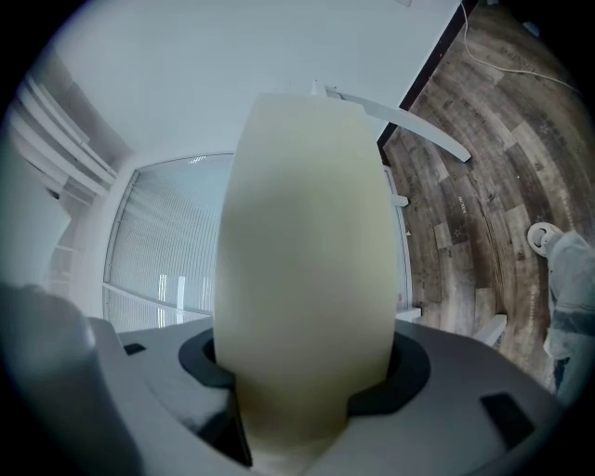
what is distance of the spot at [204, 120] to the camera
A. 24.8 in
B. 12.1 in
A
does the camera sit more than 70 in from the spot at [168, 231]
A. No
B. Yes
A
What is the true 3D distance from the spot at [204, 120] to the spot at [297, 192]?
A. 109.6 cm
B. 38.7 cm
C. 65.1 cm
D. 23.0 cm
A
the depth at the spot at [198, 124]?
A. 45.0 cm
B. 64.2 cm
B
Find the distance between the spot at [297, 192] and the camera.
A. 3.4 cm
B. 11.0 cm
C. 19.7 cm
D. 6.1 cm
D
